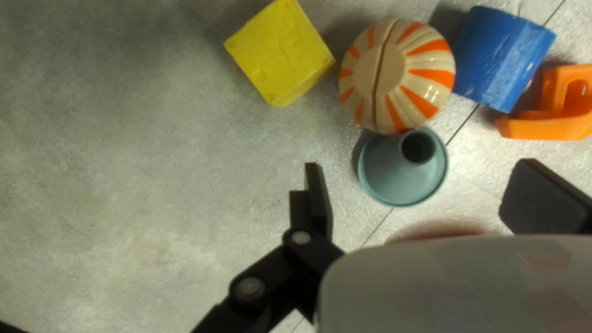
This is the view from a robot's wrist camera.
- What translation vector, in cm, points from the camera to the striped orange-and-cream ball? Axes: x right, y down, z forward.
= (4.5, -4.2, 14.4)
